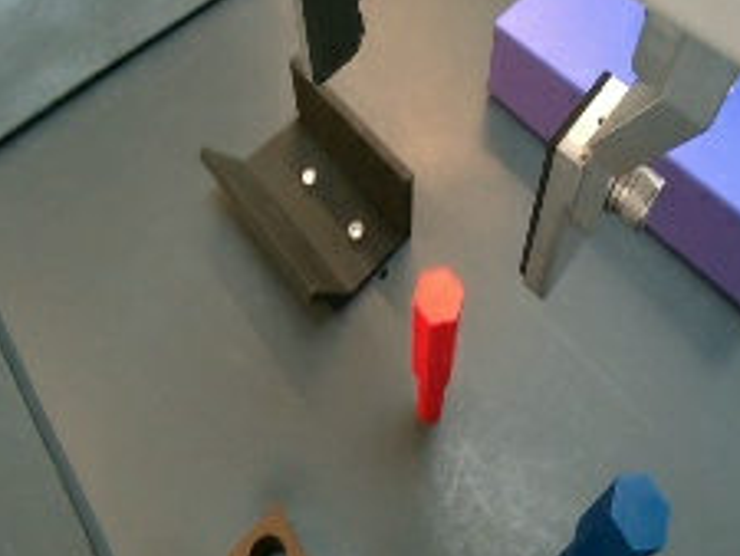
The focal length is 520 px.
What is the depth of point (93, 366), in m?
0.321
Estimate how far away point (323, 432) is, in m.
0.303
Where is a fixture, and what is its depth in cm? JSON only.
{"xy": [323, 205], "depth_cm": 36.5}
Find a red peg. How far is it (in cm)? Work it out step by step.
Location: (435, 350)
Opposite edges: (412, 345), (455, 345)
Apparent size = 455 - 412 = 43 px
Real size ≈ 2.0 cm
Distance = focal length × real size / apparent size = 520 × 2.0 / 43 = 24.2 cm
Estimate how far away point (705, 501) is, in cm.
28.6
